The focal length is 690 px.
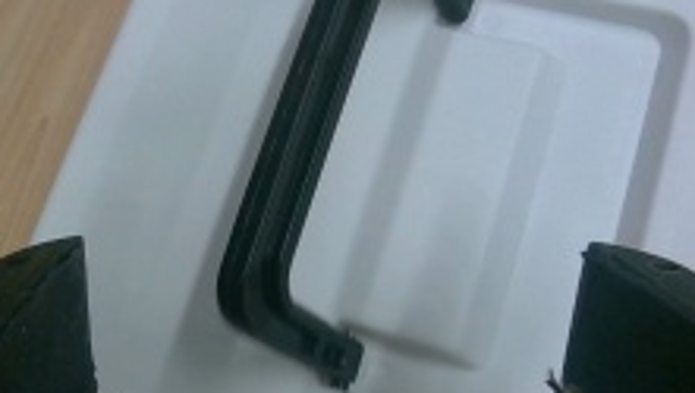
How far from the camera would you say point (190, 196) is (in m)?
0.166

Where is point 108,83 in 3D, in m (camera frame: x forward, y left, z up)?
(0.178, 0.063, 0.030)

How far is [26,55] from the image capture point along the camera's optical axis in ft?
1.172

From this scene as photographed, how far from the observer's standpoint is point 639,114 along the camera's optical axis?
172 millimetres

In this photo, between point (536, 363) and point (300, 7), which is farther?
point (300, 7)

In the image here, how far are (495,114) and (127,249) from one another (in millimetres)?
95

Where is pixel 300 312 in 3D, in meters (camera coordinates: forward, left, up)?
(0.131, 0.009, -0.023)

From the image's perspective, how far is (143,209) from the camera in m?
0.165

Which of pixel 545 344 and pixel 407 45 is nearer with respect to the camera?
pixel 545 344

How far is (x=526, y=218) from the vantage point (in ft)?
0.541

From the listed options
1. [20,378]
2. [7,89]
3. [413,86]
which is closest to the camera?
[20,378]

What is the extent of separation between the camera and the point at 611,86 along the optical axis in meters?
0.175

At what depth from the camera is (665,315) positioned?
0.277 ft

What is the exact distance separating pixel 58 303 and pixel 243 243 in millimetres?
41

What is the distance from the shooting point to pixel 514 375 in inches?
5.99

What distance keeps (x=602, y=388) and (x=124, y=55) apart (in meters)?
0.142

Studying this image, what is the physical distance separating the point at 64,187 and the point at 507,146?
0.360 feet

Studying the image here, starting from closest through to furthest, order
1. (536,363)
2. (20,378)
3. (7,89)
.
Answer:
(20,378), (536,363), (7,89)

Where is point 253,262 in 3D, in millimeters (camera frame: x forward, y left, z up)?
(120, 17, -12)

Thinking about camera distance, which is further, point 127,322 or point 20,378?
point 127,322

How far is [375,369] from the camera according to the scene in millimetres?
153

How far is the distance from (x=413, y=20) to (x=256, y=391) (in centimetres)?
10.0

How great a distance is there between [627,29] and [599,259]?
3.99 inches
